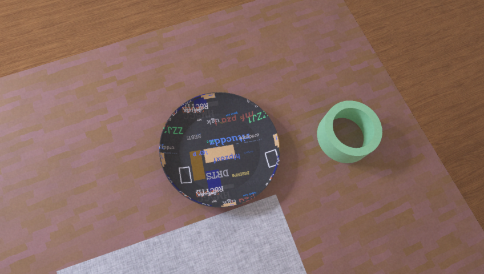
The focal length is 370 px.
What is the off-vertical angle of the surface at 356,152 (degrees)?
90°
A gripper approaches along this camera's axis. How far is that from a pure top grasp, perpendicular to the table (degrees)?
20°
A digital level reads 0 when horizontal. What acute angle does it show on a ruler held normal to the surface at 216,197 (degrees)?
56°
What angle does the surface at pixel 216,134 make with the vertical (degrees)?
90°
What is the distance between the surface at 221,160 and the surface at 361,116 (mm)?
269 millimetres
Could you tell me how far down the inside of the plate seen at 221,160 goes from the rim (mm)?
24 millimetres
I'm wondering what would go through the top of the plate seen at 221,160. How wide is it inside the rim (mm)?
207 millimetres
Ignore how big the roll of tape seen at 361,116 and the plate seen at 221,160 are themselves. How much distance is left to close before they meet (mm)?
80 millimetres
